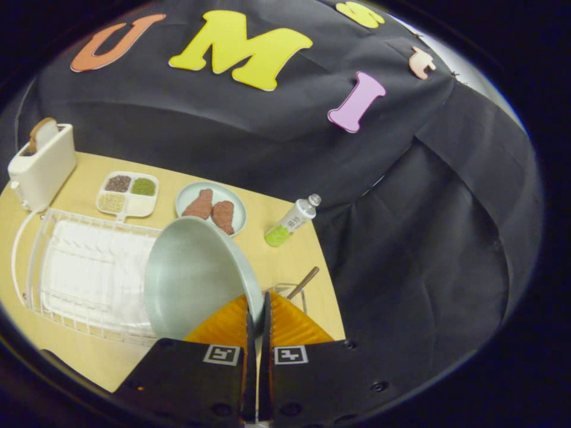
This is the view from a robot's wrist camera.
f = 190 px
How much distance separates the camera from the point at <287, 252>? Tell me briefly.
58.0cm, roughly.
Taking the plate seen at <194, 276> as the closer one, how much farther is the point at <308, 95>? Tell me briefly.
Around 34.6cm, I think.
Given the point at <338, 103> and the point at <119, 211>, return the one closer to the camera. Tell me briefly.
The point at <119, 211>.
Let me know the depth of the point at <130, 241>. Tell me briefly.
The camera is 31.4cm from the point at <130, 241>.
How distant is the plate seen at <194, 276> from the point at <119, 211>? Tell me briefly.
Close to 35.7cm.
What depth would a depth sensor at the camera report for the point at <204, 101>? Tell me briefly.
About 45.0cm.
